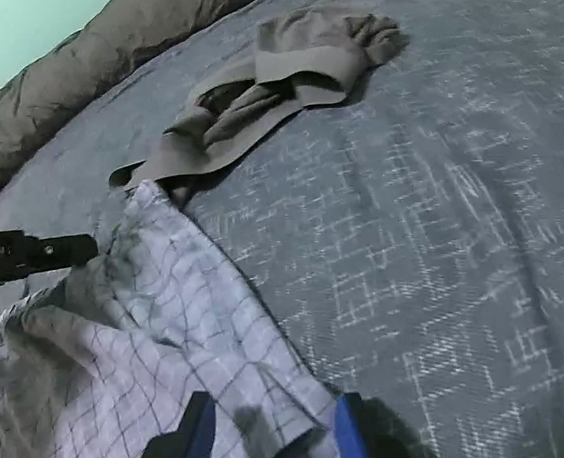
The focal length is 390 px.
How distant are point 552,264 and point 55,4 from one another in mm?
1138

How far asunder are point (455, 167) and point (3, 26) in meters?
1.187

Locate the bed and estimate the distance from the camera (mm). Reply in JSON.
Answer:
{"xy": [531, 281], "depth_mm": 114}

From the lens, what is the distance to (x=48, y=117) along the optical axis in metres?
0.730

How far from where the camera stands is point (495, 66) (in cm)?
19.5

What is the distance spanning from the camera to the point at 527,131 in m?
0.155

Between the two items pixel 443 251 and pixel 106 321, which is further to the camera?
pixel 106 321

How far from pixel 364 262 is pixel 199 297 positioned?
0.080 meters

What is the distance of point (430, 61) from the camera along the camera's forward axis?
23.0 cm

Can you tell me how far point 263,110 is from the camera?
27.4 centimetres

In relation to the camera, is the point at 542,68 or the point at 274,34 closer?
the point at 542,68

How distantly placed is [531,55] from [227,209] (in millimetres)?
210

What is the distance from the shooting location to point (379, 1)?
34.5 cm

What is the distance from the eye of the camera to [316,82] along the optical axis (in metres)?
0.248

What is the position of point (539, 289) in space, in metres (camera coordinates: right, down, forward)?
(0.086, 0.016, 0.110)

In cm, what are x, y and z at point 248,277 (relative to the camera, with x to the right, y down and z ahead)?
(-1.6, 2.3, 18.6)

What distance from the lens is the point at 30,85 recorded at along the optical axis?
0.726 metres
